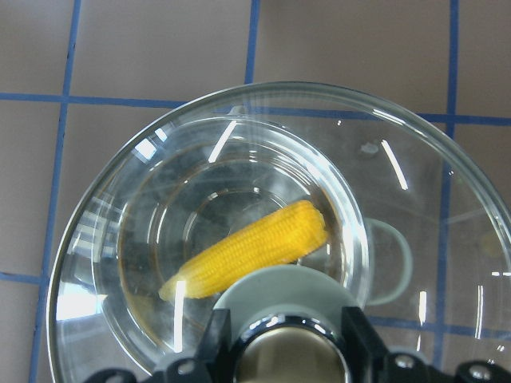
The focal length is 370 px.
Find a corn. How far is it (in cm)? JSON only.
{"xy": [256, 247], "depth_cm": 31.4}
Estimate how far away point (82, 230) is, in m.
0.210
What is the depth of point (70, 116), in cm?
48.6
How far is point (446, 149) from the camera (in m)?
0.190
